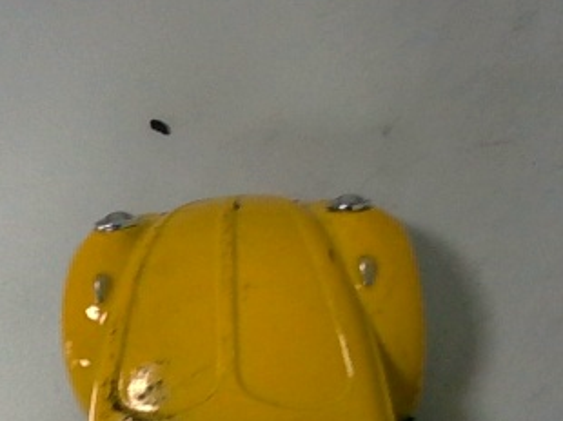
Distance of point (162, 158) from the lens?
12.4 cm

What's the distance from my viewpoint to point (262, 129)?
12.4 cm

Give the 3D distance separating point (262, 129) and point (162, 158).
1.8 cm

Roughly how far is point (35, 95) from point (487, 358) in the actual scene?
8.9 cm

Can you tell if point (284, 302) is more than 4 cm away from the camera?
Yep

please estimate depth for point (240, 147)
12.3 cm

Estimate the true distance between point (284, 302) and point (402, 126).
4.6 cm

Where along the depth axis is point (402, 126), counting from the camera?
12.2 cm

